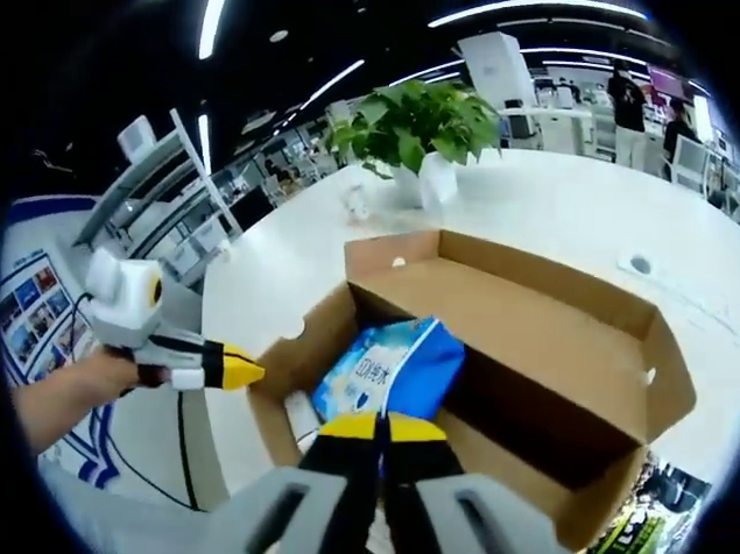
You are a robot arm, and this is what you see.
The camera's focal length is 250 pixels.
line length the surface at (235, 255) to the surface at (572, 164) ... 1314 mm
straight-line distance the surface at (234, 310) to the surface at (383, 292) ... 484 mm
camera-to-surface at (374, 107) distance ... 361 mm
